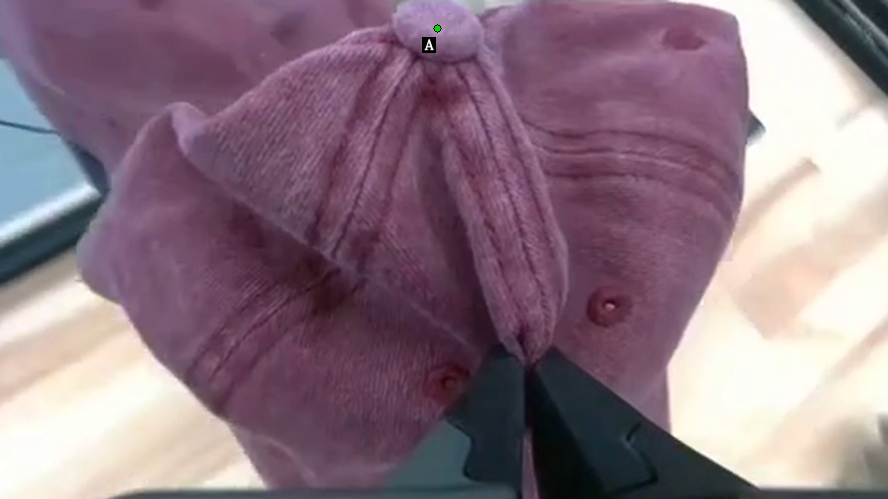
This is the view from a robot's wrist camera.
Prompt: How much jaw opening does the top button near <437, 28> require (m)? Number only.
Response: 0.016

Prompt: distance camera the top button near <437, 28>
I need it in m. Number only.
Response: 0.105

